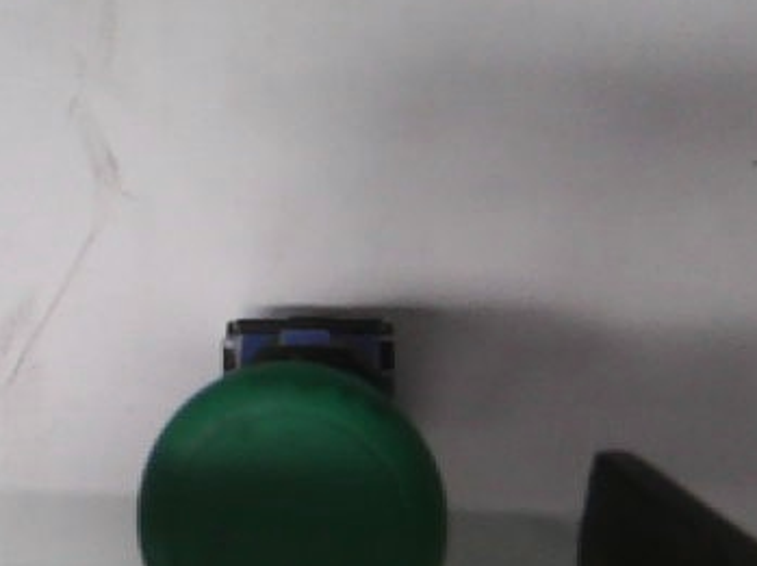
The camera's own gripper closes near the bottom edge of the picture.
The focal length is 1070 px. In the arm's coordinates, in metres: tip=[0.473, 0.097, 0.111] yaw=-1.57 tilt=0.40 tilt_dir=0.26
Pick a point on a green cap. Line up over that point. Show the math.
Green cap: at (296, 512)
Spot straight below the gripper: (293, 518)
Offset right in the image ≈ 0.000 m
Offset up in the image ≈ 0.001 m
Image right, in the arm's axes = (cos(yaw), sin(yaw)) = (cos(-1.57), sin(-1.57)) = (0.001, -1.000)
Image up, in the arm's axes = (-sin(yaw), cos(yaw)) = (1.000, 0.001)
Move = offset right × image right + offset up × image up = 0.000 × (0.001, -1.000) + 0.001 × (1.000, 0.001) = (0.001, 0.000) m
Goal = tip + move = (0.473, 0.097) + (0.001, 0.000) = (0.474, 0.097) m
Distance to move = √(0.001² + 0.000²) = 0.001 m
Already lined up (within 0.02 m)? 0.001 < 0.02, so yes
